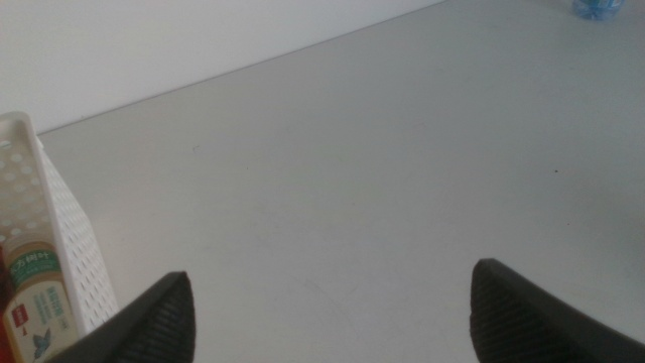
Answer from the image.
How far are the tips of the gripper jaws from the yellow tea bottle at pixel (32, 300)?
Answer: 349 millimetres.
